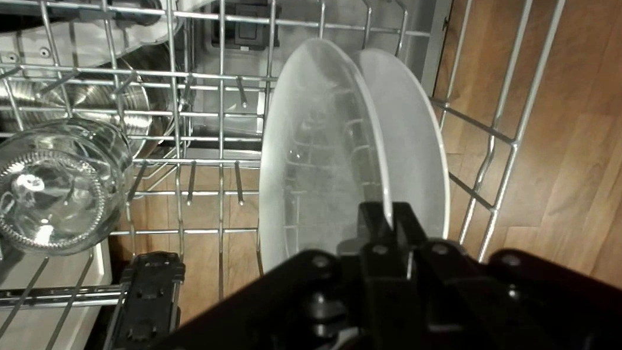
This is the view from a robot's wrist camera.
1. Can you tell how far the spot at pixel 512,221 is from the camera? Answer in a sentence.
The camera is separated from the spot at pixel 512,221 by 49.9 inches.
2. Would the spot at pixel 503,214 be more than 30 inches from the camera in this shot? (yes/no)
Yes.
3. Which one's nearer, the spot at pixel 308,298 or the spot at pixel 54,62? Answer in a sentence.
Between the spot at pixel 308,298 and the spot at pixel 54,62, the one more in the foreground is the spot at pixel 308,298.
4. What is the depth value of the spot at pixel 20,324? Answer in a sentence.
From the viewpoint of this photo, the spot at pixel 20,324 is 22.2 inches away.
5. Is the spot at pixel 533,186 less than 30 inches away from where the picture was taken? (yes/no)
No.
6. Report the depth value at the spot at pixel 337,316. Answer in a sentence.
From the lens, the spot at pixel 337,316 is about 4.8 inches away.
